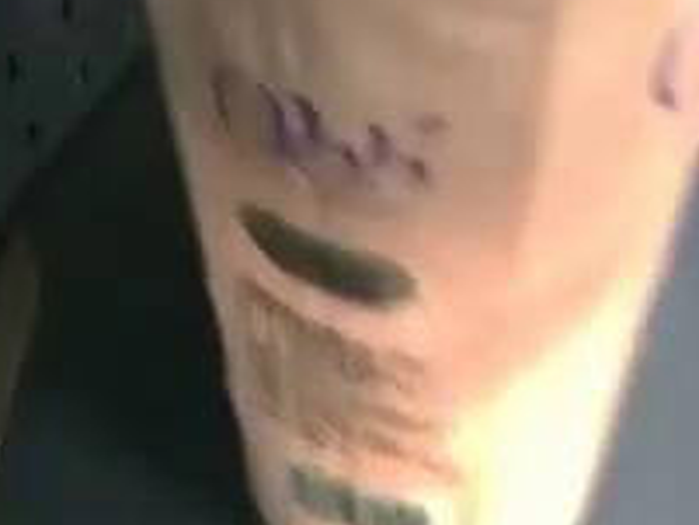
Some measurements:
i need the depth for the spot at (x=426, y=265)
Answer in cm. 14.1 cm
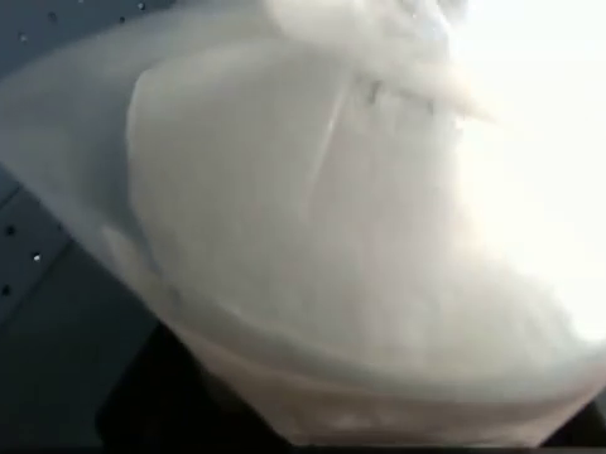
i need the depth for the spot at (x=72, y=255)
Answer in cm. 29.8 cm
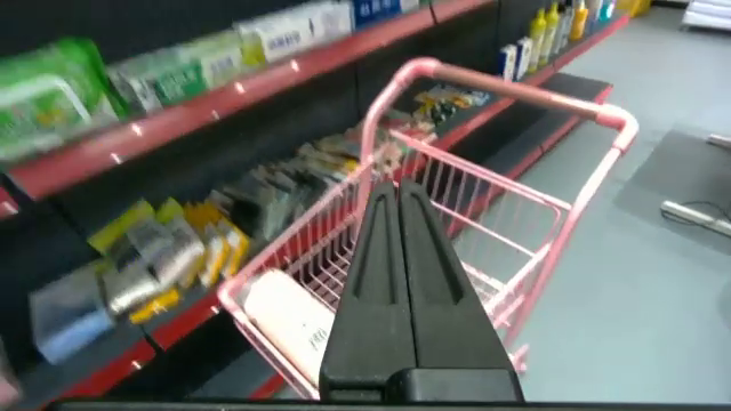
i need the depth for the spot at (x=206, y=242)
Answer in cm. 89.4 cm
